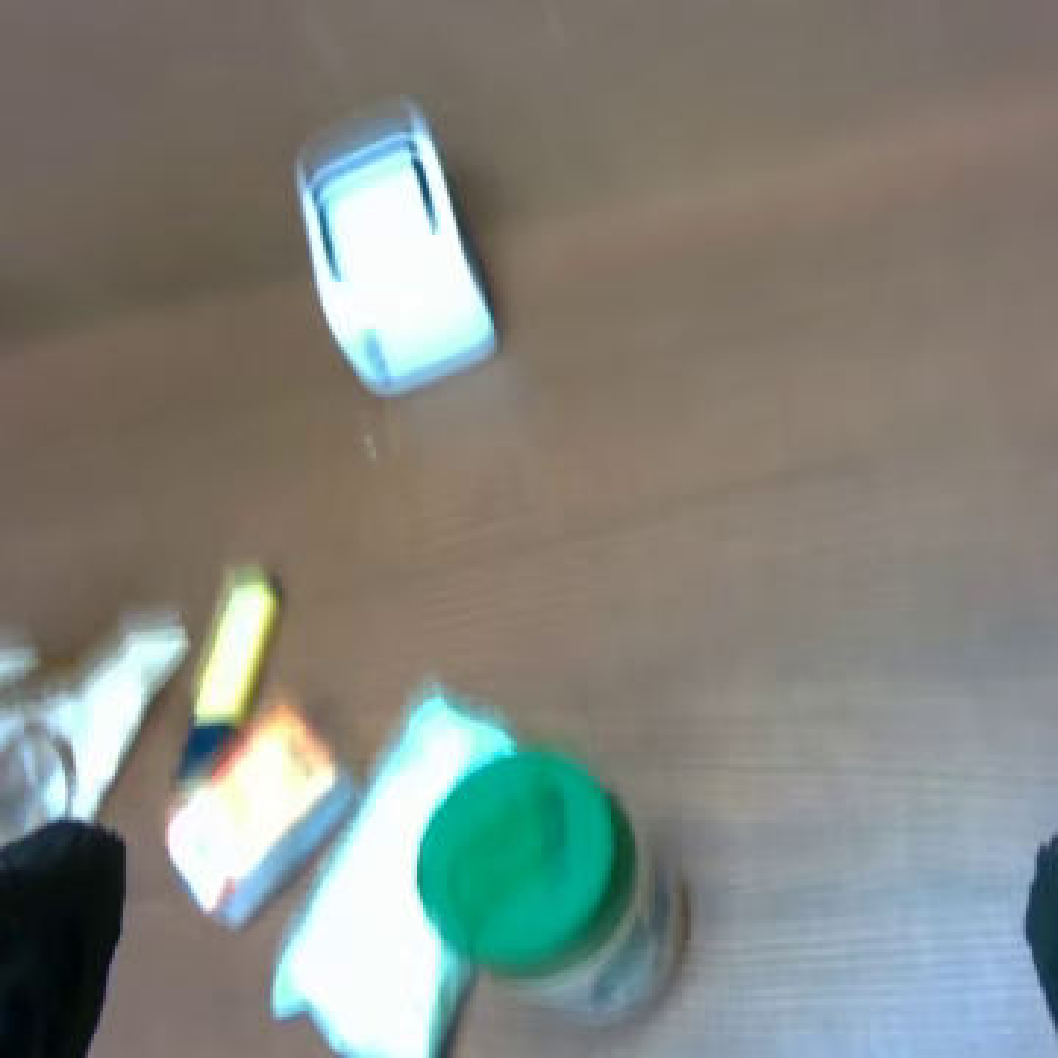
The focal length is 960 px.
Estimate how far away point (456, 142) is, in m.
0.619
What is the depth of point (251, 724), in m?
0.463
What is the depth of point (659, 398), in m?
0.499
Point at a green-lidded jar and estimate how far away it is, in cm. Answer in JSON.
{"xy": [551, 897], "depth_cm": 27.3}
